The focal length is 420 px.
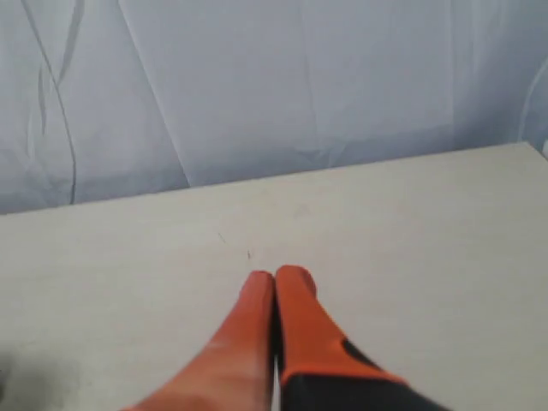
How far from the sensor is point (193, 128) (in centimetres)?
68.5

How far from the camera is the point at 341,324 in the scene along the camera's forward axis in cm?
44.5

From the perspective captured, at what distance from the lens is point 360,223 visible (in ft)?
1.868

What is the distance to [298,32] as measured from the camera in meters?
0.600

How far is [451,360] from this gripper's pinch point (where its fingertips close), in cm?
34.7

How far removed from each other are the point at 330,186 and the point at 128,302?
32.7 cm

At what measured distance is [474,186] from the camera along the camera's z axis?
0.599 meters

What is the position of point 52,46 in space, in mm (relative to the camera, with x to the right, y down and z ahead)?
(-311, -200, 602)

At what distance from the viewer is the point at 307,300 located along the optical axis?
0.314 ft

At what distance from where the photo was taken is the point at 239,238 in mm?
580

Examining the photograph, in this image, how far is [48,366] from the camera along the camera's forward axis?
1.478ft

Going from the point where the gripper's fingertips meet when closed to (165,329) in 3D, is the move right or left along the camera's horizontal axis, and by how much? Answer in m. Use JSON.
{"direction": "left", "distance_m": 0.120}

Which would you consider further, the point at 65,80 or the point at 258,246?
the point at 65,80

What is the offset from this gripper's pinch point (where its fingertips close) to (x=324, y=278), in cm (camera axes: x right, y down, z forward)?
(5.9, 7.3, 37.9)

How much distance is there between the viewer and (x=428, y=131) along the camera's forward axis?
70.0 centimetres

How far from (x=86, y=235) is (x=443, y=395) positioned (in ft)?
1.675

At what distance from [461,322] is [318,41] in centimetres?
40.9

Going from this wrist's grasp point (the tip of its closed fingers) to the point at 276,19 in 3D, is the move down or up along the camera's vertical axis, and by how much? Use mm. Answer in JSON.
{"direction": "up", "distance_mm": 268}

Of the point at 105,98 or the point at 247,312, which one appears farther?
the point at 105,98

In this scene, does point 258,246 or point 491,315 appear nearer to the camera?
point 491,315

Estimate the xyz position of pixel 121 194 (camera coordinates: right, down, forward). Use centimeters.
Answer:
(-27.1, 1.2, 75.9)

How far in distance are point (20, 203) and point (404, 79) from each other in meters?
0.692

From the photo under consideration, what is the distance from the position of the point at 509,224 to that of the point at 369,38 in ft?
1.025

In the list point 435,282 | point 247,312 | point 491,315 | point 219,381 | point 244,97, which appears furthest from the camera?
point 244,97

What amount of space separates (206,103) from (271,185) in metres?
0.163

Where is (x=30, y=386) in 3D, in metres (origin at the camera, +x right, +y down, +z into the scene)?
(-0.247, 0.203, 0.434)

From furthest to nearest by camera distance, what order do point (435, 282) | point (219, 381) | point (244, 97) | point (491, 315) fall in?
point (244, 97) → point (435, 282) → point (491, 315) → point (219, 381)
